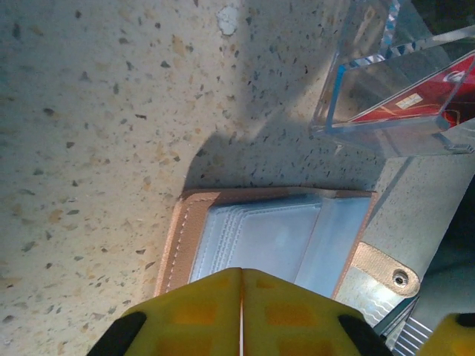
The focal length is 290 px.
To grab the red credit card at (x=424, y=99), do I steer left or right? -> right
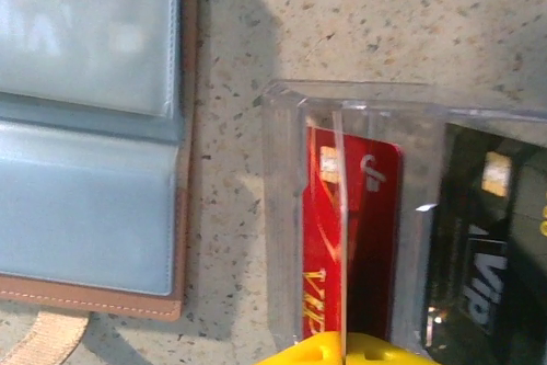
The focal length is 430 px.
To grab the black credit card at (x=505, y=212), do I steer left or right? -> right
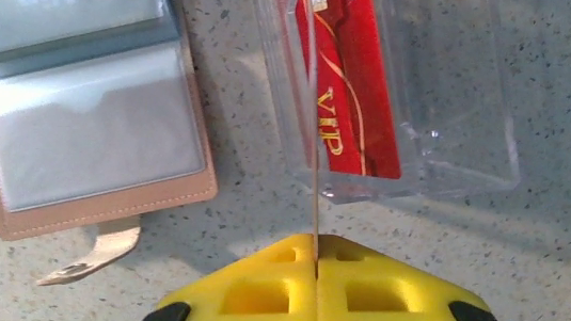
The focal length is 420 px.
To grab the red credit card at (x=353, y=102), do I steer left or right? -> right
